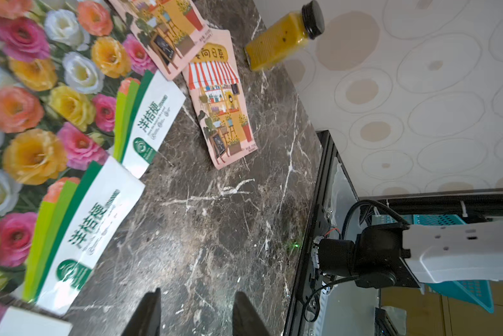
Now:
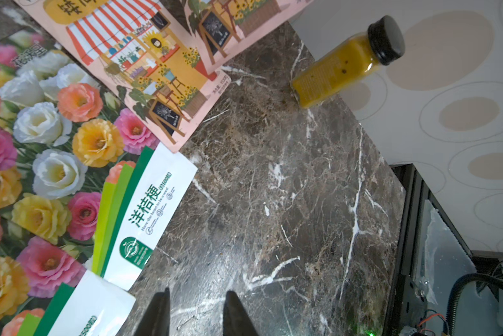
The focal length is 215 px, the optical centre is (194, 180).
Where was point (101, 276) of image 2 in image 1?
[120, 162]
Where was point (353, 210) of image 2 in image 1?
[289, 154]
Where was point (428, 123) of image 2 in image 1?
[339, 97]
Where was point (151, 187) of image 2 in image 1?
[153, 103]
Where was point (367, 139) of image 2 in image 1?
[300, 105]
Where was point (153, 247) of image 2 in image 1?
[156, 150]
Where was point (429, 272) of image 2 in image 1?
[333, 205]
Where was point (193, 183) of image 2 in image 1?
[182, 108]
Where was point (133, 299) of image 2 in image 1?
[143, 185]
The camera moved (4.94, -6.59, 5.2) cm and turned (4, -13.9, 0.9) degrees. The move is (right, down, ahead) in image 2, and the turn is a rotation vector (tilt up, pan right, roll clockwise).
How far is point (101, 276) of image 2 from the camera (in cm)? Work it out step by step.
Match in image 1: (120, 162)
Lens distortion: small, but non-square pixels can throw off triangulation
Estimated depth: about 15.8 cm
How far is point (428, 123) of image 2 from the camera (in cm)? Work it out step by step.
Match in image 1: (339, 97)
Lens distortion: small, but non-square pixels can throw off triangulation
Estimated depth: about 37.5 cm
